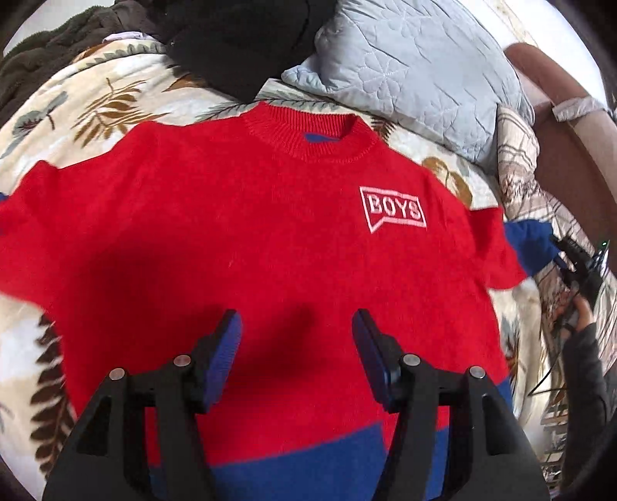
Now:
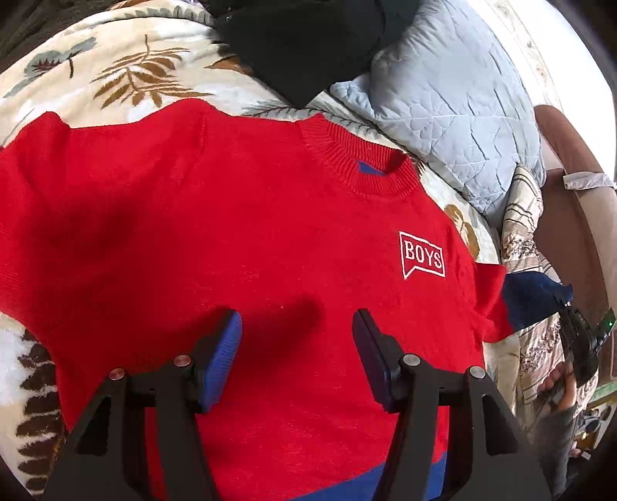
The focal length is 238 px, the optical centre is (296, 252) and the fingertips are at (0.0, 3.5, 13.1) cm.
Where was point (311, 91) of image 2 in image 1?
[252, 85]
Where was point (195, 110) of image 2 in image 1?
[150, 130]
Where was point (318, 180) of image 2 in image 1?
[270, 161]
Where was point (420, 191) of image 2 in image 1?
[382, 146]
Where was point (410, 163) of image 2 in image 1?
[368, 123]
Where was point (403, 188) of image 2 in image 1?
[360, 147]
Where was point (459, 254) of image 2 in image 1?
[440, 200]
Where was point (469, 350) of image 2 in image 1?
[472, 301]
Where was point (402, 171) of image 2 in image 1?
[357, 132]
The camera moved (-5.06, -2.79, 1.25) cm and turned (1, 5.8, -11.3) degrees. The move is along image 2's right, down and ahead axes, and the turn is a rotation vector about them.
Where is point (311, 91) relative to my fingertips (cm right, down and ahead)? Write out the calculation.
Match in image 1: (252, 85)
Lens distortion: too large to triangulate
Depth by eye: about 22.6 cm
Right of the camera: about 1.6 cm
Down from the camera: about -18.4 cm
From the fingertips = (right, down, depth) - fingertips = (1.6, -18.4, 22.6) - (0.0, 3.5, 13.1) = (1.6, -21.9, 9.5) cm
Would the fingertips close on that exact spot? no
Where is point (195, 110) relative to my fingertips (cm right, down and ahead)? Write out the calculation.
Match in image 1: (150, 130)
Lens distortion: too large to triangulate
Depth by eye: about 13.6 cm
Right of the camera: about -7.2 cm
Down from the camera: about -10.1 cm
From the fingertips = (right, down, depth) - fingertips = (-7.2, -10.1, 13.6) - (0.0, 3.5, 13.1) = (-7.2, -13.6, 0.5) cm
Would the fingertips close on that exact spot? no
